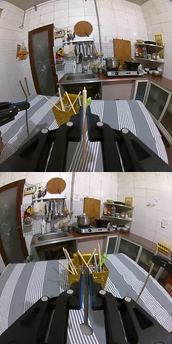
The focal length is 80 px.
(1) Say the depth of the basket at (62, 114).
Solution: It's 321 millimeters away.
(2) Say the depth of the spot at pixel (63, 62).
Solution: It's 1521 millimeters away.
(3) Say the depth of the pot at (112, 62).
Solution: It's 1204 millimeters away.
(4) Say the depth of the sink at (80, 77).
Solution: It's 1333 millimeters away.
